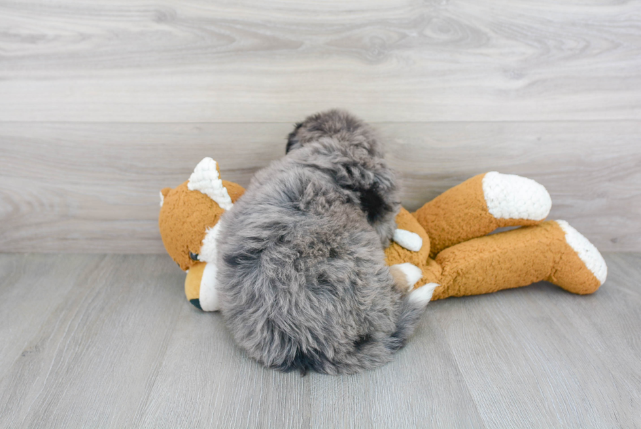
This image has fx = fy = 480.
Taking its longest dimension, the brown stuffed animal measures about 18.9 inches.
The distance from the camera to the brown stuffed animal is 20.3 inches.
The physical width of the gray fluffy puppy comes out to 7.7 inches.
